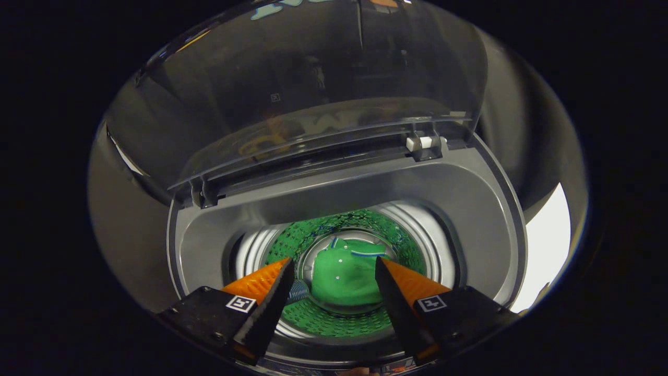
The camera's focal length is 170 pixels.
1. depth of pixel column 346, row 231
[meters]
The camera is 0.198 m from pixel column 346, row 231.
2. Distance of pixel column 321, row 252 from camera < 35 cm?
yes
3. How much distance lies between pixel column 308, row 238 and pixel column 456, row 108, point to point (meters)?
I get 0.239 m.
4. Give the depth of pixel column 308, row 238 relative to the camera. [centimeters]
Looks like 19.7 cm.
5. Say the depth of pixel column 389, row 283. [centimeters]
I'd estimate 10.2 cm.
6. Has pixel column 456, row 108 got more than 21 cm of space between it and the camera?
no
